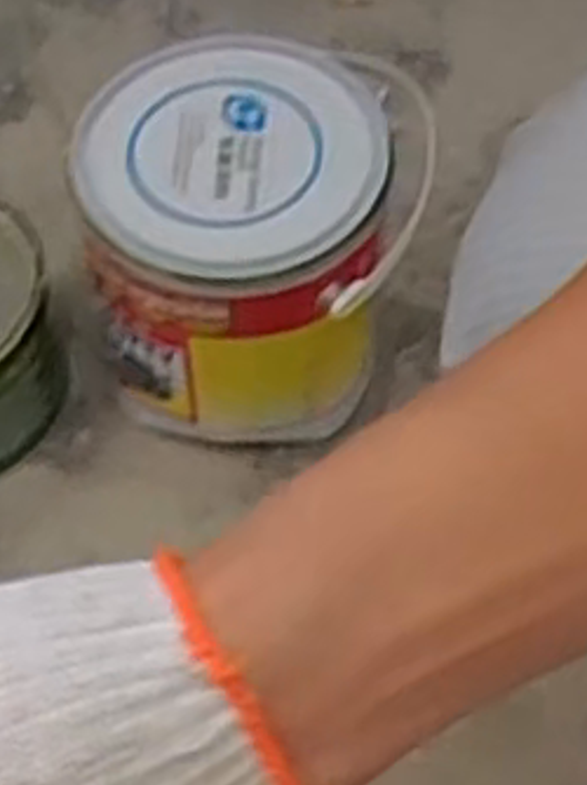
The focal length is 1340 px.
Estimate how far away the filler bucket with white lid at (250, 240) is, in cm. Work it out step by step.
Opposite edges: (250, 37), (250, 446)
True size ≈ 21.9 cm
Size in the image = 446 - 37 = 409 px
Depth = focal length · true size / size in the image = 1340 · 21.9 / 409 = 71.8 cm
